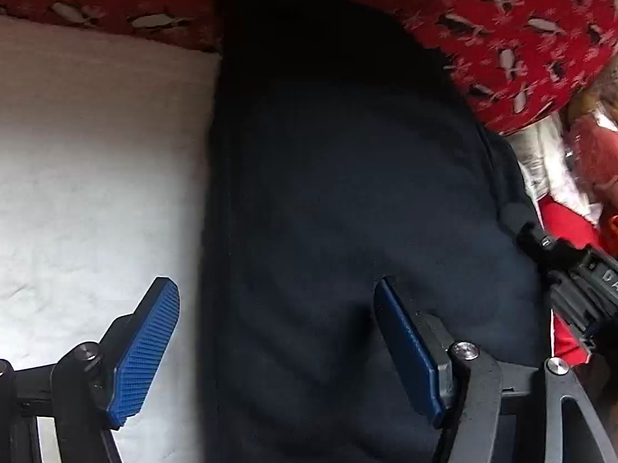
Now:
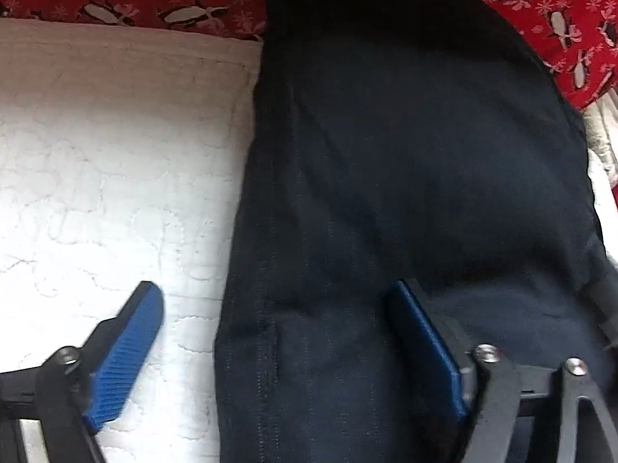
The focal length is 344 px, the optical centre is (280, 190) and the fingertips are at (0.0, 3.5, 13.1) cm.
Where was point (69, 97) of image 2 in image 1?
[51, 117]
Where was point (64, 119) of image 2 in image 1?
[49, 145]
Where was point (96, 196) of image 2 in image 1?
[87, 225]
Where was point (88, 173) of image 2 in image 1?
[77, 202]
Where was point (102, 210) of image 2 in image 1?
[94, 238]
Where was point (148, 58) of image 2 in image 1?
[123, 78]
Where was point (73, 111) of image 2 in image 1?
[56, 134]
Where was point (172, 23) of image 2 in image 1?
[138, 27]
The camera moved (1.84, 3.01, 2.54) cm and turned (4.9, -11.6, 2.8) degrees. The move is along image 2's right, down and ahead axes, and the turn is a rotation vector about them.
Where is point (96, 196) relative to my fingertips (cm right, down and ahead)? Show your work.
In image 1: (87, 225)
Lens distortion: large, but it has little effect on this depth
Corrected for the turn = (87, 225) rotated by (-4.9, 11.6, -2.8) degrees = (171, 258)
Disparity in x = 171 − 96 = 75 px
Pixels from centre = 171 − 280 = -109 px
Depth = (focal length × move right − pixels from centre × move ahead) ÷ disparity = (344 × 1.84 − (-109) × 2.54) ÷ 75 = (632.96 − (-276.86)) ÷ 75 = 909.82 ÷ 75 = 12.1 cm
Right of the camera ≈ -7.2 cm
Down from the camera ≈ 0.2 cm
Offset = (right, down, depth) − fingertips = (-7.2, 0.2, 12.1) − (0.0, 3.5, 13.1) = (-7.2, -3.3, -1.0) cm
If I closed now, would that point be between the fingertips? no
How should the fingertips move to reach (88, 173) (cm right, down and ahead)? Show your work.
In image 1: (77, 202)
Lens distortion: large, but it has little effect on this depth
Corrected for the turn = (77, 202) rotated by (-4.9, 11.6, -2.8) degrees = (162, 237)
Disparity in x = 162 − 88 = 74 px
Pixels from centre = 162 − 280 = -118 px
Depth = (focal length × move right − pixels from centre × move ahead) ÷ disparity = (344 × 1.84 − (-118) × 2.54) ÷ 74 = (632.96 − (-299.72)) ÷ 74 = 932.68 ÷ 74 = 12.6 cm
Right of the camera ≈ -7.9 cm
Down from the camera ≈ -0.7 cm
Offset = (right, down, depth) − fingertips = (-7.9, -0.7, 12.6) − (0.0, 3.5, 13.1) = (-7.9, -4.2, -0.5) cm
If I closed now, would that point be between the fingertips? no
